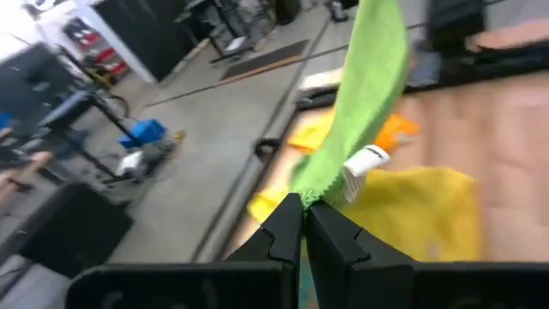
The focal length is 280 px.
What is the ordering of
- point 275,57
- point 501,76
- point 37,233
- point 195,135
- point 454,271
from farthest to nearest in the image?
point 275,57 > point 195,135 > point 37,233 > point 501,76 > point 454,271

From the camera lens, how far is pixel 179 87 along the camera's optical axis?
5.000 metres

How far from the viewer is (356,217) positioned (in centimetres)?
43.2

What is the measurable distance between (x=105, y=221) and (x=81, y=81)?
4.907 ft

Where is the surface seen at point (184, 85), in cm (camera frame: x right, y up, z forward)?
(-164.7, 127.2, 495.3)

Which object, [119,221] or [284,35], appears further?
[284,35]

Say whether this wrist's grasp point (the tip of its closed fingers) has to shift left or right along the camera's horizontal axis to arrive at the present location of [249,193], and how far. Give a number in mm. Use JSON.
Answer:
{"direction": "left", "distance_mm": 70}

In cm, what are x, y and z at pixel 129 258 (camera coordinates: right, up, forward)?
(-119.9, -82.8, 223.4)

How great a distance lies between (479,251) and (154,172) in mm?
3238

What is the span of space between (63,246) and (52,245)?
0.067m

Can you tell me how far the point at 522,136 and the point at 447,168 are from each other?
13.0cm

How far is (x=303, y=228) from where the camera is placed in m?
0.091

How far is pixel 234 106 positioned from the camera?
3294 mm

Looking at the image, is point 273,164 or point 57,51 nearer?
point 273,164

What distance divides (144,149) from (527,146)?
3.590 m

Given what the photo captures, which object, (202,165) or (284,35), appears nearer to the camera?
(202,165)

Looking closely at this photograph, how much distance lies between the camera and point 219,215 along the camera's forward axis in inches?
81.90

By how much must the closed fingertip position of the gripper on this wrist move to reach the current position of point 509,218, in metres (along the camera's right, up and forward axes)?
(0.279, -0.058, 0.232)

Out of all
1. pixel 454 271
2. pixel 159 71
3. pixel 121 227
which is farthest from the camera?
pixel 159 71

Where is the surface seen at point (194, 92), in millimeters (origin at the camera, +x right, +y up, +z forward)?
(-1323, 1029, 4438)

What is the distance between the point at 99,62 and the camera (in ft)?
16.893

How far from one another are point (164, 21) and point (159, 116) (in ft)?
6.723

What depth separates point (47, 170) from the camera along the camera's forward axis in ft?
8.706

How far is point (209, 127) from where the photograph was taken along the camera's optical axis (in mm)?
3248

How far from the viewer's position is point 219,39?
17.665 feet

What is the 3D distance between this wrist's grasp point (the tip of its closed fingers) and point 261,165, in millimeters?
544

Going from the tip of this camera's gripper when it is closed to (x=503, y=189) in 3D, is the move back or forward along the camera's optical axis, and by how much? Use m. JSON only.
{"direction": "forward", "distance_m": 0.258}
